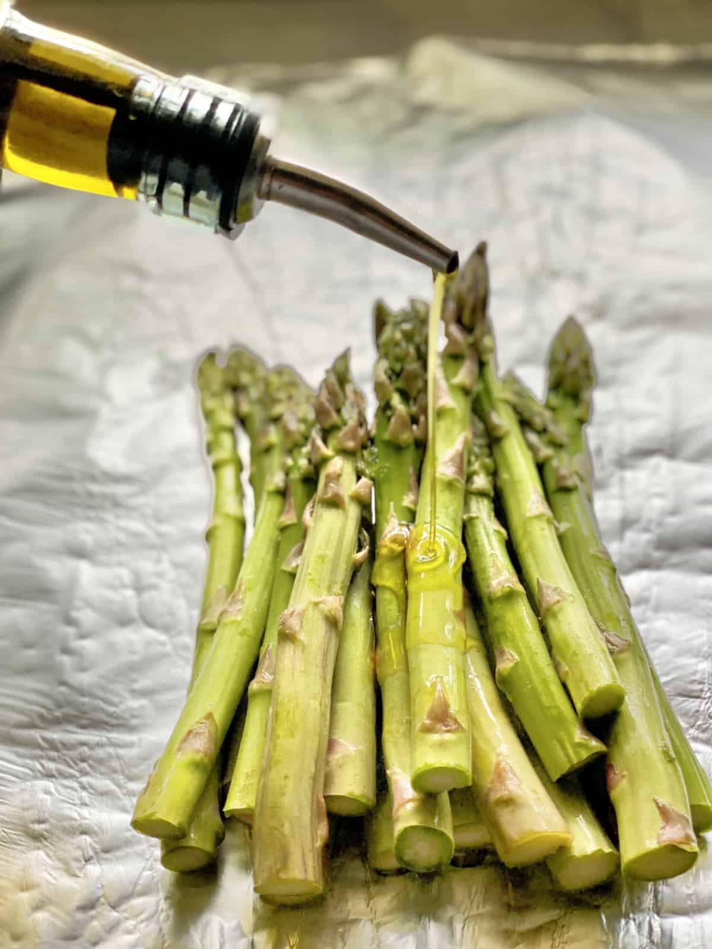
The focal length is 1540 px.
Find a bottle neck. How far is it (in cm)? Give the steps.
Location: (191, 153)
Edges: (132, 98), (257, 212)
Size in the image = √((257 − 132)² + (212 − 98)²) = 169 px
True size ≈ 4.2 cm
Depth = focal length × true size / size in the image = 1540 × 4.2 / 169 = 38.3 cm
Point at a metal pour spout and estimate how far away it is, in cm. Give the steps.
Location: (350, 213)
Edges: (261, 169), (457, 262)
Size in the image = √((457 − 261)² + (262 − 169)²) = 217 px
True size ≈ 5.5 cm
Depth = focal length × true size / size in the image = 1540 × 5.5 / 217 = 39.0 cm
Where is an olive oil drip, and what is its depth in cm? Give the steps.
Location: (431, 393)
Edges: (429, 554), (439, 273)
Size in the image = √((439 − 429)² + (554 − 273)²) = 281 px
True size ≈ 7.9 cm
Depth = focal length × true size / size in the image = 1540 × 7.9 / 281 = 43.3 cm
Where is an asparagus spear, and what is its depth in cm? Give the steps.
Location: (390, 574)
Edges: (381, 303), (409, 868)
Size in the image = √((409 − 381)² + (868 − 303)²) = 566 px
True size ≈ 15.0 cm
Depth = focal length × true size / size in the image = 1540 × 15.0 / 566 = 40.8 cm
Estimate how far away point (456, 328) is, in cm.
46.3
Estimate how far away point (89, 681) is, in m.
0.441
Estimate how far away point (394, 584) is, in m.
0.404
